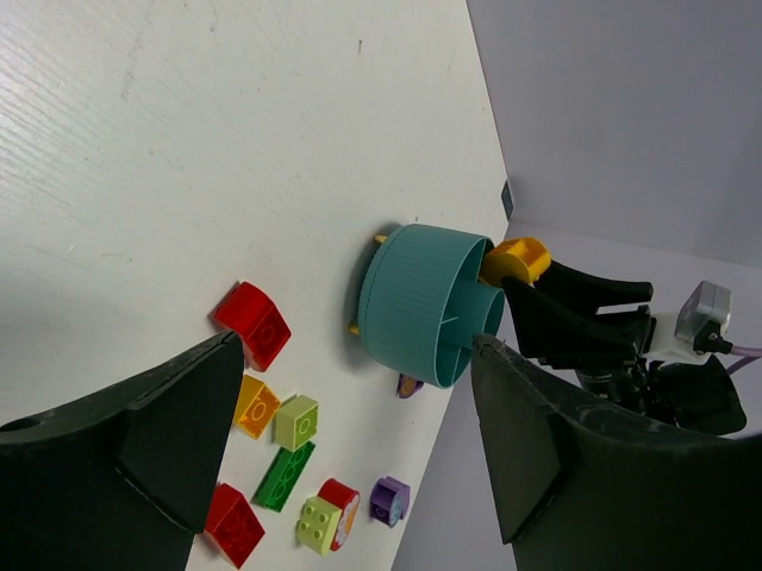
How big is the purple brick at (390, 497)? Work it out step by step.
Physical size ≈ 5.6 cm
Endpoints: (380, 520), (399, 481)
Size in pixels = √((399 - 380)² + (520 - 481)²) = 43 px
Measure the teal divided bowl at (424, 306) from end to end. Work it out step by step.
Physical size ≈ 13.4 cm
Endpoints: (407, 374), (455, 231)
Size in pixels = √((455 - 407)² + (374 - 231)²) = 151 px
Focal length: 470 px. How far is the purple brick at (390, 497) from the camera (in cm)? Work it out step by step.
Depth = focal length × physical size / size in pixels = 470 × 5.6 / 43 = 61.2 cm
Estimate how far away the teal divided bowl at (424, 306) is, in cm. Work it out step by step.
Depth = focal length × physical size / size in pixels = 470 × 13.4 / 151 = 41.7 cm
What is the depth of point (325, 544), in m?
0.450
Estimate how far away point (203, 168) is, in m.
0.258
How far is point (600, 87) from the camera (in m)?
0.544
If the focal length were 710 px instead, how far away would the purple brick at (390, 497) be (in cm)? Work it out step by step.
Depth = focal length × physical size / size in pixels = 710 × 5.6 / 43 = 92.5 cm
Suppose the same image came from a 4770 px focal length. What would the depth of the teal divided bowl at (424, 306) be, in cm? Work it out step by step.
Depth = focal length × physical size / size in pixels = 4770 × 13.4 / 151 = 423.3 cm
